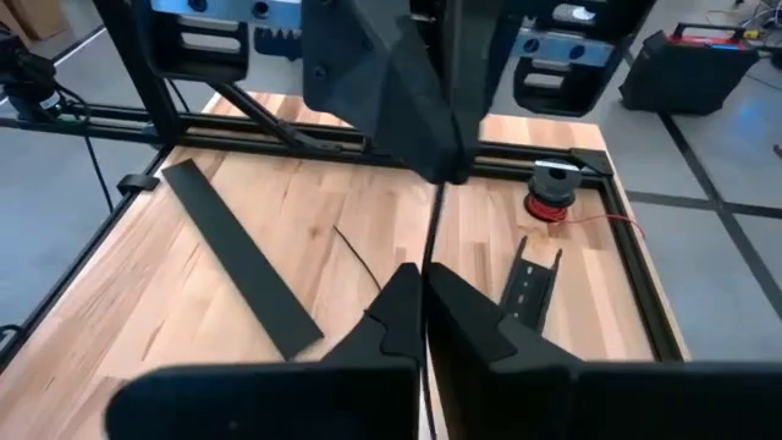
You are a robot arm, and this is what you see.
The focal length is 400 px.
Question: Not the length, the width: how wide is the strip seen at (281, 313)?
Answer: approx. 4.8 cm

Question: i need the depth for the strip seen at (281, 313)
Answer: approx. 47.6 cm

